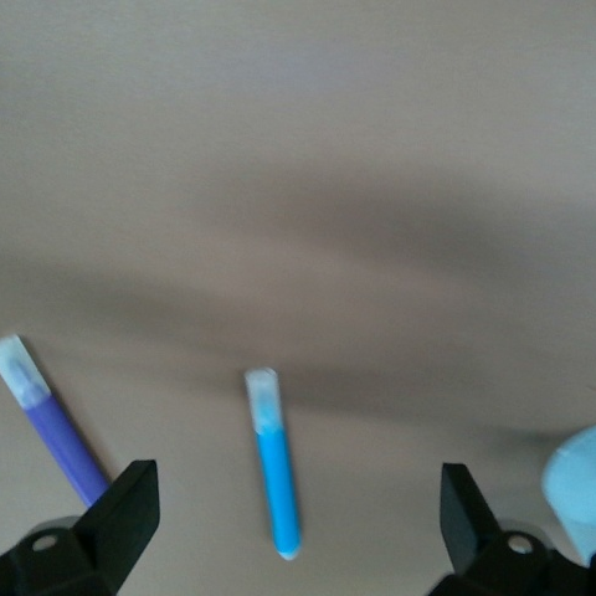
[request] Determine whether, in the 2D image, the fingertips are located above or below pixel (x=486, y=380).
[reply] below
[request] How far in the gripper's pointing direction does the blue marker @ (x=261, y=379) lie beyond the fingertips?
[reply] approx. 98 mm
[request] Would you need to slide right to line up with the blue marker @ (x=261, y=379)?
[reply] nope
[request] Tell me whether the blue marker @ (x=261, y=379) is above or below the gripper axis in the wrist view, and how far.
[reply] 5 mm up
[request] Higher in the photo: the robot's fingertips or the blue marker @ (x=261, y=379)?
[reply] the blue marker @ (x=261, y=379)
